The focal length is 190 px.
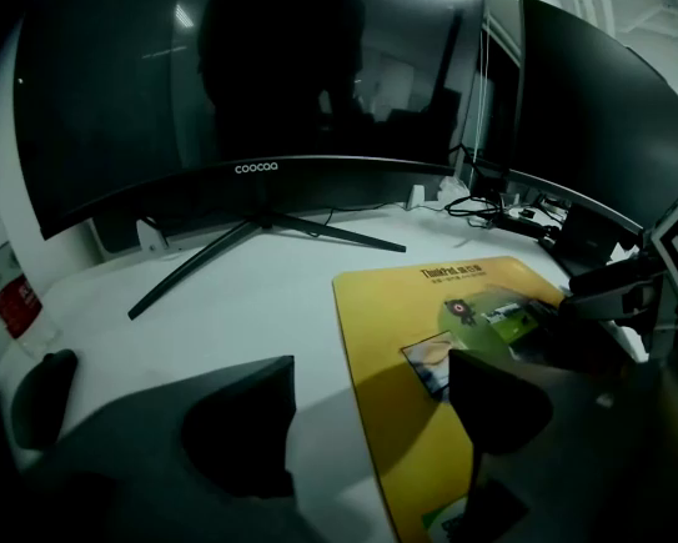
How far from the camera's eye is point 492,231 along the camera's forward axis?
0.312 meters

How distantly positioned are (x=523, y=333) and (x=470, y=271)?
0.325 ft

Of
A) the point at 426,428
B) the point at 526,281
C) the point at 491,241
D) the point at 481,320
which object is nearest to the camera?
the point at 426,428

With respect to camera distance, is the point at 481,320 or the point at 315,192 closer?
the point at 481,320

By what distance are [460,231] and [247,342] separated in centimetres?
36.2

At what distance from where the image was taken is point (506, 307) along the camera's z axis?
0.468 feet

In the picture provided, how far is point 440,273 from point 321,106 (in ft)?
0.729

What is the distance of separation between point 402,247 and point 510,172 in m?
0.190

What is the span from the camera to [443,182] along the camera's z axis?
15.39 inches

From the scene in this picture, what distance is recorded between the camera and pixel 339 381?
0.108 m

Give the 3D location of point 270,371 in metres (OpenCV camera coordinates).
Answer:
(-0.032, 0.045, 0.079)

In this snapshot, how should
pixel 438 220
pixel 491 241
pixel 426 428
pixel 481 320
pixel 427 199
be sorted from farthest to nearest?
pixel 427 199 → pixel 438 220 → pixel 491 241 → pixel 481 320 → pixel 426 428

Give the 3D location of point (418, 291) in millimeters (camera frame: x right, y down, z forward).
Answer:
(77, 20, 171)

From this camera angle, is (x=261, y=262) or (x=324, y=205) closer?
(x=261, y=262)

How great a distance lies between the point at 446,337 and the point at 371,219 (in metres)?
0.266

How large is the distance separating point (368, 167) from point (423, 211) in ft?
0.777

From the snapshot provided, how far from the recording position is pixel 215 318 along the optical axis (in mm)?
149

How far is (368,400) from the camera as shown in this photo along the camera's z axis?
9.6 centimetres

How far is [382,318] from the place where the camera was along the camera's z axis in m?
0.147

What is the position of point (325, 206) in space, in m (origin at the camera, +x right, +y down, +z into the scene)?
(-0.027, -0.120, 0.338)

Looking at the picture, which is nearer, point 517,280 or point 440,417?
point 440,417

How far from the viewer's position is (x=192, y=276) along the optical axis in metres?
0.197

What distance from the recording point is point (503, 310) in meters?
0.141
